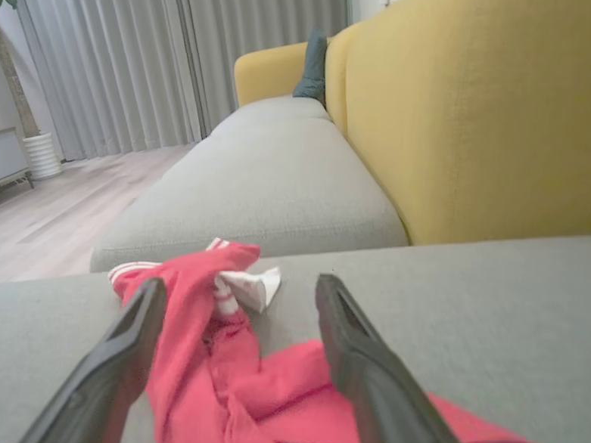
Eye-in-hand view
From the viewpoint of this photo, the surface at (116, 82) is 354.9 centimetres away.
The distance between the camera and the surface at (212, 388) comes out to 19.1 centimetres.
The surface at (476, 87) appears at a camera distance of 48.1 centimetres.
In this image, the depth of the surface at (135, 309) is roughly 9.0 centimetres.
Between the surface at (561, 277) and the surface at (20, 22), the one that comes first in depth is the surface at (561, 277).
